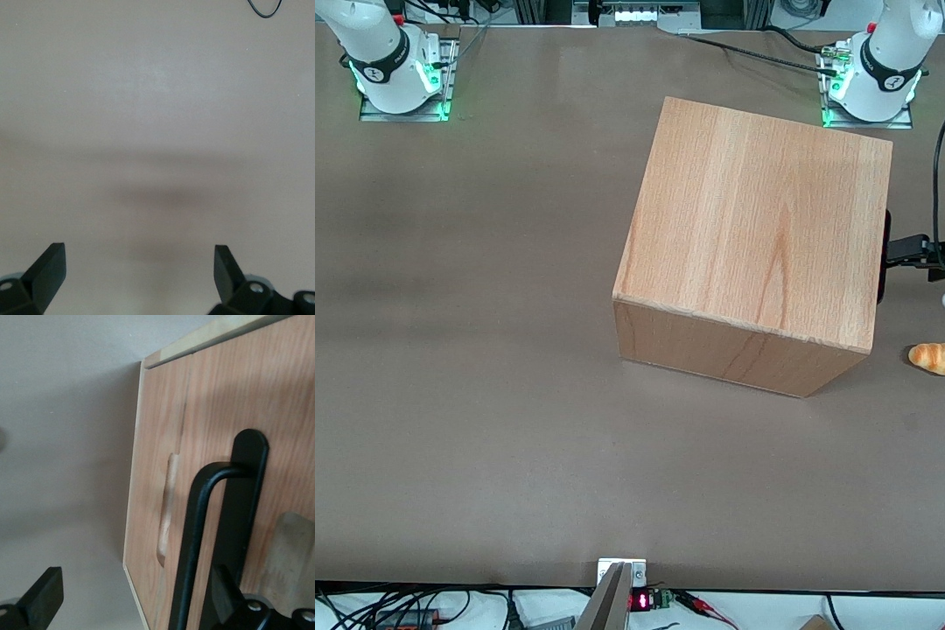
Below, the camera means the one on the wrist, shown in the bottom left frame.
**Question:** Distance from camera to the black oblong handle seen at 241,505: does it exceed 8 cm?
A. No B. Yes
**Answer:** B

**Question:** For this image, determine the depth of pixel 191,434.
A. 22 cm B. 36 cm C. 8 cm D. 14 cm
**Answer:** A

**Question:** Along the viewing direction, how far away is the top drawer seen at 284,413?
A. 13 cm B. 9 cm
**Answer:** A

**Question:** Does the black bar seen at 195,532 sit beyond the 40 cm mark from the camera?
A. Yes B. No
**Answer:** B

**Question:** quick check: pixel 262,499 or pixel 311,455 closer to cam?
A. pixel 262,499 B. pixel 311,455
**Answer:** B

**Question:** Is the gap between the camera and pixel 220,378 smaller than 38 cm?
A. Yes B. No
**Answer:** A

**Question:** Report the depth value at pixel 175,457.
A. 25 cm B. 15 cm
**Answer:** A

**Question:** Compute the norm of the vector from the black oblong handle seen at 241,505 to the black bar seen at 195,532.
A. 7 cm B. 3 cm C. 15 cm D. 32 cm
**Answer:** B

